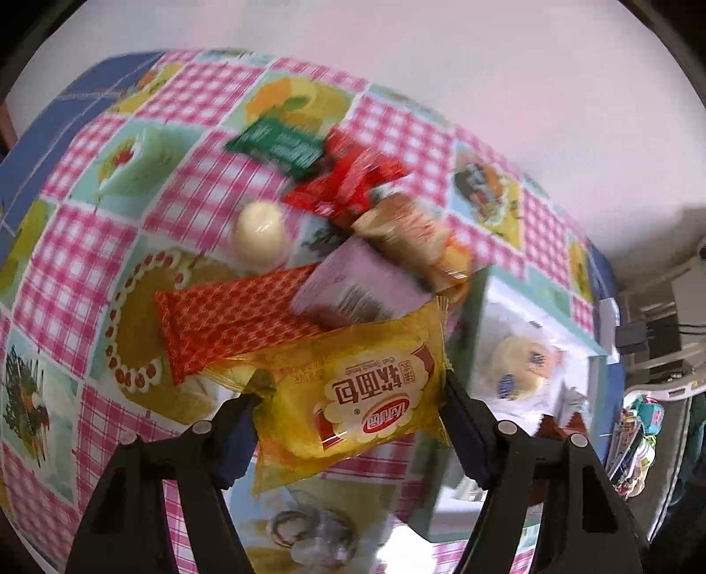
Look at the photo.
Query: Work out which of the spot at pixel <469, 174> and the spot at pixel <192, 401> is closer to the camera.
Result: The spot at pixel <192, 401>.
Query: Work out which of the spot at pixel <497, 372> and the spot at pixel <453, 149> is closer to the camera.
Result: The spot at pixel <497, 372>.
Query: Work out which of the spot at pixel <179, 257> and the spot at pixel <187, 124> is closer to the camera.
Result: The spot at pixel <179, 257>.
Query: Work out how far the spot at pixel <179, 257> is from the spot at pixel <192, 401>. Use centimeters.
Result: 9.9cm.
Query: What's the depth to the spot at pixel <464, 118>? Use centimeters.
Result: 28.5cm.
